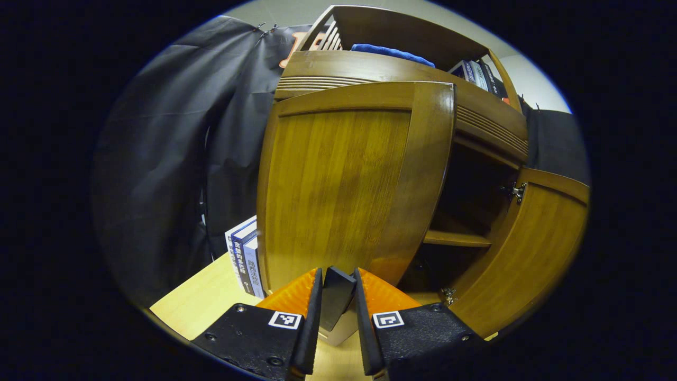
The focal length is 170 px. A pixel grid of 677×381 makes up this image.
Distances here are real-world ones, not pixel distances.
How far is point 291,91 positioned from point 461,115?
0.294 m

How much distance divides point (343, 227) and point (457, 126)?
0.255 m

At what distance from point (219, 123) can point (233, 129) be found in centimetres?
7.0

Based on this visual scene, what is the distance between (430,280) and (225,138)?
0.977m

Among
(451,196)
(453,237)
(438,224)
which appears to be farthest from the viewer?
(451,196)

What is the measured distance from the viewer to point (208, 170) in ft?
1.678

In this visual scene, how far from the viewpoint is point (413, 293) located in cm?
40.8

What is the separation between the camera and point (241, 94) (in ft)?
1.644

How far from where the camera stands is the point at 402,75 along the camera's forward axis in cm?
20.2

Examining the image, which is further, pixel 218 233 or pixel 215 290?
pixel 218 233

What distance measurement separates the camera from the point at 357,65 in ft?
0.687

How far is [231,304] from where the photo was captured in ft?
0.987

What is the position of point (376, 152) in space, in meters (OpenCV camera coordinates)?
(0.031, -0.038, 0.134)

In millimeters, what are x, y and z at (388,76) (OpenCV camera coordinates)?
(81, -215, 207)

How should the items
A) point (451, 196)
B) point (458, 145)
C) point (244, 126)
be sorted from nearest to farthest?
point (458, 145)
point (451, 196)
point (244, 126)

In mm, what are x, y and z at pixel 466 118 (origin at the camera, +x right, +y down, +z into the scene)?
(215, -143, 199)

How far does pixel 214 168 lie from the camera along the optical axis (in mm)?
524

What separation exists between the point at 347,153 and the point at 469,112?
0.250 meters

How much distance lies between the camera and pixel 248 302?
346 mm

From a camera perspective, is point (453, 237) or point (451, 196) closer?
point (453, 237)

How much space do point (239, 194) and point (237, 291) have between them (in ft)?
1.463

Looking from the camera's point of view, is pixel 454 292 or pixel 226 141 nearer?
pixel 454 292

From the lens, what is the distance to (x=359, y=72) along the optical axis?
21.3 cm
